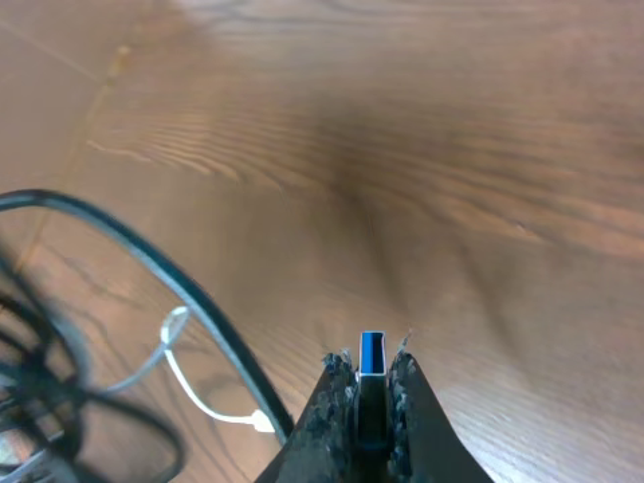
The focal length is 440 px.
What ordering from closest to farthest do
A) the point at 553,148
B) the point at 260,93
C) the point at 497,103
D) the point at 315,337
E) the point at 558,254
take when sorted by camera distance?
the point at 558,254 → the point at 553,148 → the point at 497,103 → the point at 315,337 → the point at 260,93

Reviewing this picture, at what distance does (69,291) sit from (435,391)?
0.610 m

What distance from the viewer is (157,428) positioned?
470 mm

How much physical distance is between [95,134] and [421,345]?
76.0 centimetres

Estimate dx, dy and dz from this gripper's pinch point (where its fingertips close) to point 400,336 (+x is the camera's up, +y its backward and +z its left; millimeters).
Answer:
(-37, -232, -52)

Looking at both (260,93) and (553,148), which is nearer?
(553,148)

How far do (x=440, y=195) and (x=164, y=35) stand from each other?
664mm

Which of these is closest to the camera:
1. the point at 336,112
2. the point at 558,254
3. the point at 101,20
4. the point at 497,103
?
the point at 558,254

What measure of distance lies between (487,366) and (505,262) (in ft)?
0.237

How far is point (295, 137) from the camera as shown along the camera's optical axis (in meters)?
0.475

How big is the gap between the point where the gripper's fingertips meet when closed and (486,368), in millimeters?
217

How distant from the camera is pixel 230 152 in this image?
0.543 m

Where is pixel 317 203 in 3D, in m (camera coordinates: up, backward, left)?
(0.037, -0.423, 0.003)

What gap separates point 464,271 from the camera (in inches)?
12.19

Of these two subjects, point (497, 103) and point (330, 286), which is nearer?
point (497, 103)

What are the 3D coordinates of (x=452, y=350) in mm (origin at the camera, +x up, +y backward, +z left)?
(-76, -298, -92)

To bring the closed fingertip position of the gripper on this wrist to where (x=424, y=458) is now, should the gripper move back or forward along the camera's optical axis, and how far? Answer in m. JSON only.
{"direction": "back", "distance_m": 0.038}

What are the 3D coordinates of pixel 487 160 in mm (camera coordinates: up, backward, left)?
(63, -324, -128)

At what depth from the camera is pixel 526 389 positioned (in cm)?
26.0

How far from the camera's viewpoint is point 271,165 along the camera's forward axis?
0.486 metres

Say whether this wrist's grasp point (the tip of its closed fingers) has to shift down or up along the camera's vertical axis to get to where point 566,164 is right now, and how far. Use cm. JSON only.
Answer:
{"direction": "up", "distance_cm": 8.8}

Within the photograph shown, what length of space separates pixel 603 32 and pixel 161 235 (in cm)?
52.0

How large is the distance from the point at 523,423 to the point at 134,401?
1.390 ft

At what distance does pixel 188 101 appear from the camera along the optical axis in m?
0.653

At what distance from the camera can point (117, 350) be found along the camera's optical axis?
56.3 cm

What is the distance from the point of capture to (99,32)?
84.5 centimetres

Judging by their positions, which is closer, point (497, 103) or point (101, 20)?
point (497, 103)
